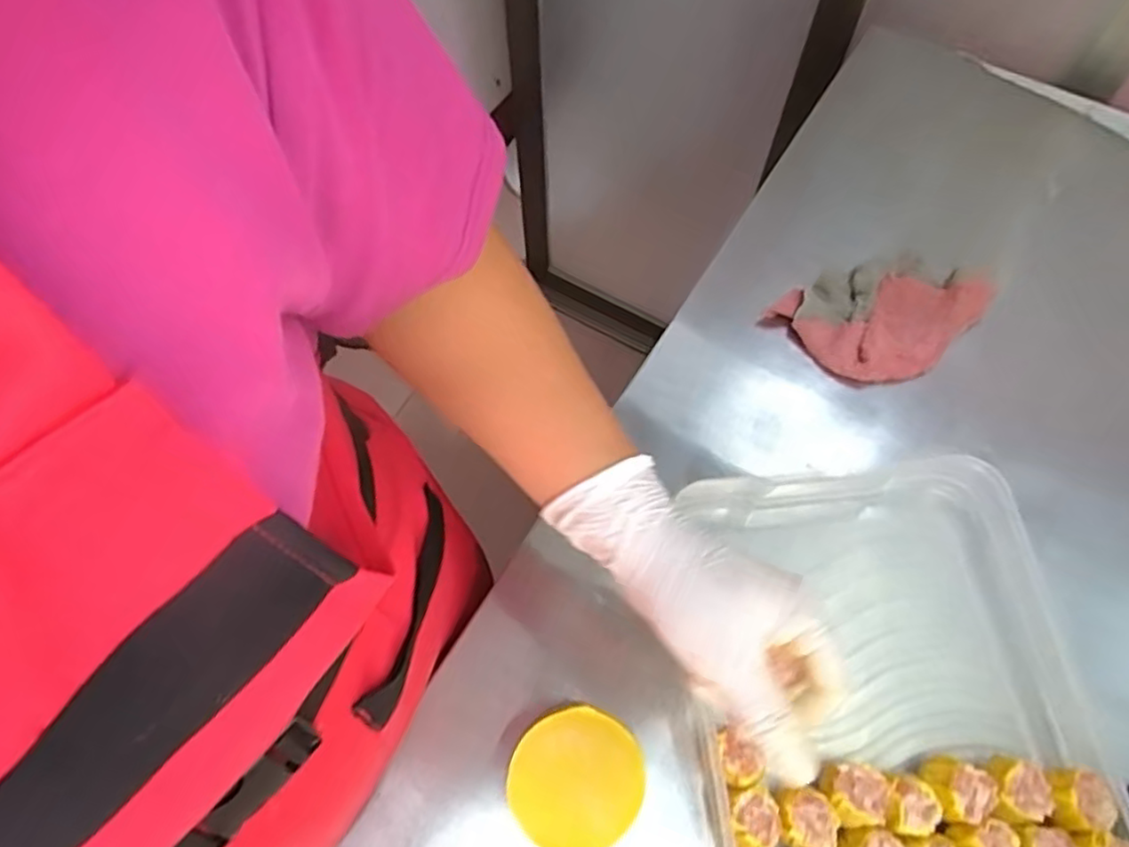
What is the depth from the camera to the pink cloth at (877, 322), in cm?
50.8
